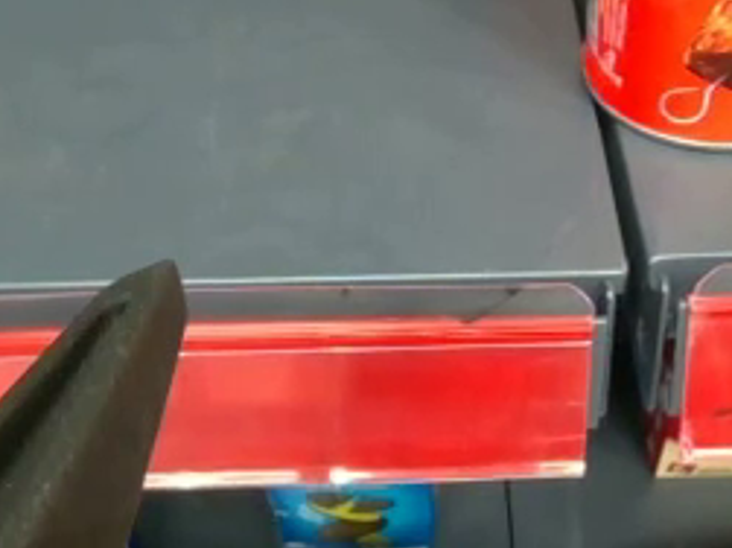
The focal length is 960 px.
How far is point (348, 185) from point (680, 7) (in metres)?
0.084

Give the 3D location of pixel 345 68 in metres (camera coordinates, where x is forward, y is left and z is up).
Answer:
(0.253, 0.004, 0.053)

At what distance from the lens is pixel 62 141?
0.802 ft

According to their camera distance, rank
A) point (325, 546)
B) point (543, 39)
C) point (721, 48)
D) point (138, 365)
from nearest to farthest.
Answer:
point (138, 365), point (721, 48), point (543, 39), point (325, 546)

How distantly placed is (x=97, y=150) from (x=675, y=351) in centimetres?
14.4

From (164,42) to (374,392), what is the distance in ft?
0.392

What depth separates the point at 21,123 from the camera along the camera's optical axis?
250mm

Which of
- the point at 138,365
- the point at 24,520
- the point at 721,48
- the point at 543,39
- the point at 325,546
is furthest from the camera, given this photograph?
the point at 325,546

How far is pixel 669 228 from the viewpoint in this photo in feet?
0.678

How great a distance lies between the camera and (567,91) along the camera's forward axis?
24.0 cm

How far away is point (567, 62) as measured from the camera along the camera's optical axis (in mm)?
248

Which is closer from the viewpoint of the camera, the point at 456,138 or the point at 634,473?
the point at 456,138

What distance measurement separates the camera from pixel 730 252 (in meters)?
0.201

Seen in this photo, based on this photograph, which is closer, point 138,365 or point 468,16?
point 138,365

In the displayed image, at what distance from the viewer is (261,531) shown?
0.582 metres

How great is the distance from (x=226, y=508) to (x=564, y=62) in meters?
0.426

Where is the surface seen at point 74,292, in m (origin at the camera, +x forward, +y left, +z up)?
(0.212, 0.061, -0.004)

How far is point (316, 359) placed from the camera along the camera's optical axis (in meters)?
0.203

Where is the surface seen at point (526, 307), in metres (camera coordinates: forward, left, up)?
(0.200, -0.034, -0.007)

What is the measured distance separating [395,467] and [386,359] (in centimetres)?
2.6

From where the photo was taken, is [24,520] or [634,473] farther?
[634,473]

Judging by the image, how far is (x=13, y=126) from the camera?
24.9cm

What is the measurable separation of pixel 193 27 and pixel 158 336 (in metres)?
0.172
